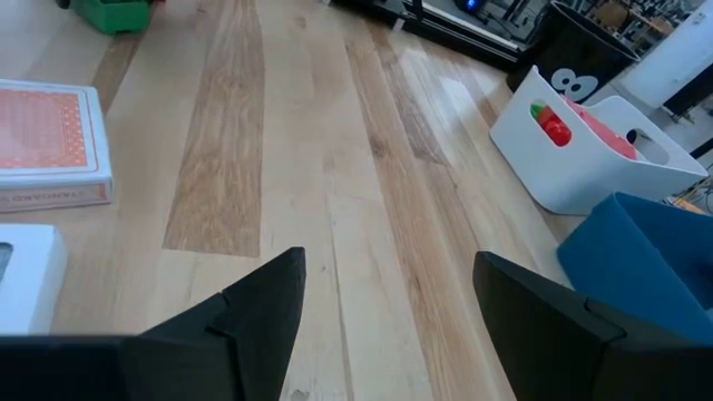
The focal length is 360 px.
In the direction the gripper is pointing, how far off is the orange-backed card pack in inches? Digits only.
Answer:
2.2
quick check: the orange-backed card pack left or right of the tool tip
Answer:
left
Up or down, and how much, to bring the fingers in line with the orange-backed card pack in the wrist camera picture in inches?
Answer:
up by 0.6
